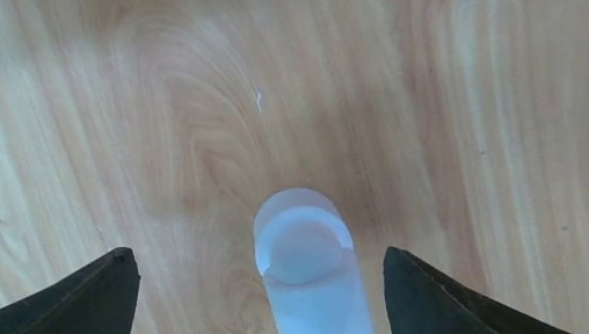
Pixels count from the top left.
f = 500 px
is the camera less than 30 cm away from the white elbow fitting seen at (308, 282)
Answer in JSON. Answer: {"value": true}
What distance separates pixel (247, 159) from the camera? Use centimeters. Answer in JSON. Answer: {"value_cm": 20.5}
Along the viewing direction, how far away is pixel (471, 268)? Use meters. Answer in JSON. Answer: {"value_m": 0.224}
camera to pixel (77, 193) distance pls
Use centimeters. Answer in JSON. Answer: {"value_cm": 20.1}
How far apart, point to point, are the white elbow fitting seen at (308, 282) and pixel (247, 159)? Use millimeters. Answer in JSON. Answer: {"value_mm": 63}
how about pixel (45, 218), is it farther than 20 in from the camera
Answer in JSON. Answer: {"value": false}
